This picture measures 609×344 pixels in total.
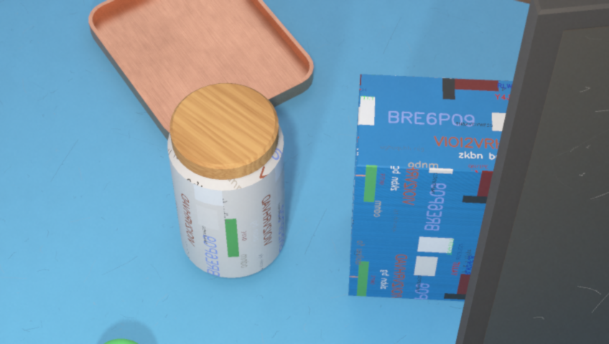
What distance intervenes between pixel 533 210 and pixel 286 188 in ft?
1.435

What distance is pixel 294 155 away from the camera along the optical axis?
0.891 m

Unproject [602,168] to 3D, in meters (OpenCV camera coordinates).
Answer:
(0.104, -0.001, 0.430)

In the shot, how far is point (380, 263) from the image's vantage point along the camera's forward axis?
78.7cm

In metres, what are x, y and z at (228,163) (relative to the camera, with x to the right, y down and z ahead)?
(-0.045, -0.005, 0.728)

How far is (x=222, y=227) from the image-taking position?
2.541 ft

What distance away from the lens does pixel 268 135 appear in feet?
2.426

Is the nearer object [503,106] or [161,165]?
[503,106]

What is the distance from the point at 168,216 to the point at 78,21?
0.200 meters

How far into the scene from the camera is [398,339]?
805mm

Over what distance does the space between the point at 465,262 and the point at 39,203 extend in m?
0.303

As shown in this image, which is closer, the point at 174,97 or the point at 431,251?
the point at 431,251

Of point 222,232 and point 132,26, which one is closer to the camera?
point 222,232

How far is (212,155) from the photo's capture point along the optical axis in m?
0.731

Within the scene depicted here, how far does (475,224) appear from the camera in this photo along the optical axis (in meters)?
0.744

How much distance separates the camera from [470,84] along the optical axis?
73.6 cm

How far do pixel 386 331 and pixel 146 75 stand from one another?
27.5 centimetres
